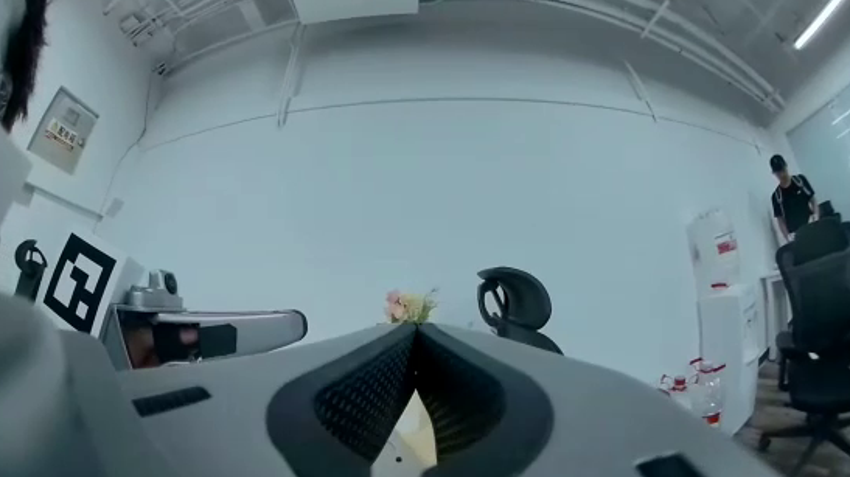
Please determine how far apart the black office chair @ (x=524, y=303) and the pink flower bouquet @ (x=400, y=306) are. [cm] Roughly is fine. 32 centimetres.
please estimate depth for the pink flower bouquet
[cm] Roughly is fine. 52 centimetres.
